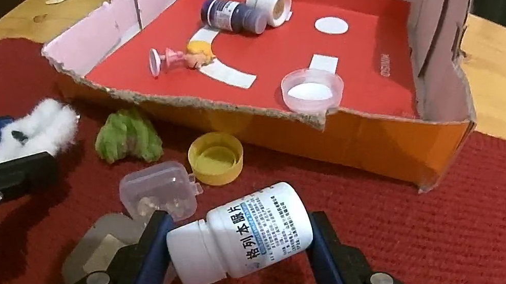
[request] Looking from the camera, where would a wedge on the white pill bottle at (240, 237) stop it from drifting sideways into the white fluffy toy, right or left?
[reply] left
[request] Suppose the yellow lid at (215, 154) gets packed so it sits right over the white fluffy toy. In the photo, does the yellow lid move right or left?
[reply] left
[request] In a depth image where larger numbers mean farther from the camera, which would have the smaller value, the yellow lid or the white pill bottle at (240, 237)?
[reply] the white pill bottle
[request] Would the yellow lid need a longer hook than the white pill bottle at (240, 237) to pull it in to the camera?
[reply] yes
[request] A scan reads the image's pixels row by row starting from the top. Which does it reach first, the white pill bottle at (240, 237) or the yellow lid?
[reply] the yellow lid
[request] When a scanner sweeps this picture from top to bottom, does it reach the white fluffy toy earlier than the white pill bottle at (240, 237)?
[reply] yes
